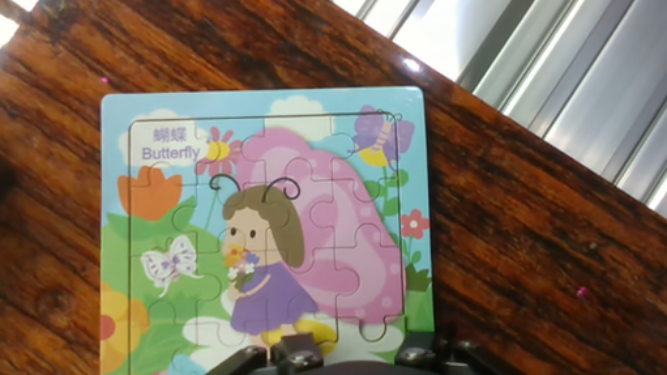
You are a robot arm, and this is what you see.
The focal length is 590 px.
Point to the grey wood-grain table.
no grey wood-grain table visible

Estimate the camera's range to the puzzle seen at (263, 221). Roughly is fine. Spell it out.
eleven inches

